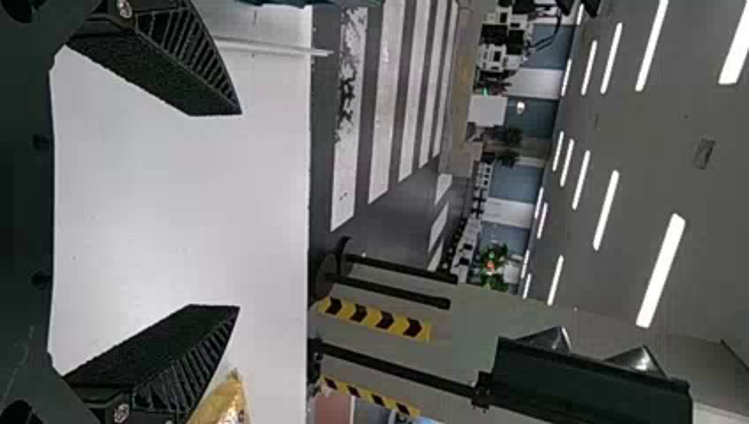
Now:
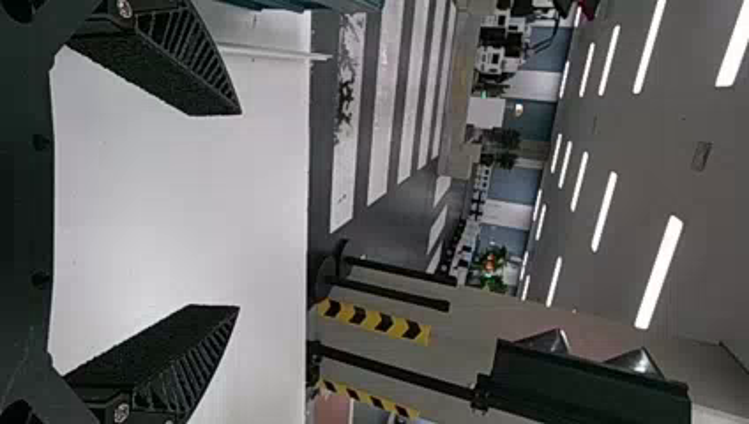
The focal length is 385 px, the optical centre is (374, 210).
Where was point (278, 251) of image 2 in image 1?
[278, 250]
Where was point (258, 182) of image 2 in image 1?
[259, 181]
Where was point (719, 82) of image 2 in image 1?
[722, 80]
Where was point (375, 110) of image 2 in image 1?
[376, 108]
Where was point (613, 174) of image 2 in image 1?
[616, 172]
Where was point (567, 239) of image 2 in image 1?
[568, 238]
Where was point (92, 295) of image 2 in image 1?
[92, 295]
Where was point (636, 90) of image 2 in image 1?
[639, 89]
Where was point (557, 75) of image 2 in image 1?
[559, 72]
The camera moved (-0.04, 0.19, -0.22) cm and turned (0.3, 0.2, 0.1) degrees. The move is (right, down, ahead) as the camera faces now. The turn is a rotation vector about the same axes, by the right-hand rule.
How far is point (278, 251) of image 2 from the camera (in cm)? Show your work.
Match in image 1: (278, 250)
Lens distortion: small
Corrected for the turn = (278, 250) rotated by (-0.3, -0.2, -0.1) degrees = (277, 252)
Disparity in x = 277 - 278 = -1 px, too small to triangulate
Depth by eye: about 59.4 cm
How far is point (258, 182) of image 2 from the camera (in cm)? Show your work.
Match in image 1: (259, 181)
Lens distortion: small
Corrected for the turn = (259, 181) rotated by (-0.3, -0.2, -0.1) degrees = (258, 183)
Disparity in y = 183 - 182 = 1 px, too small to triangulate
Depth by eye: about 51.4 cm
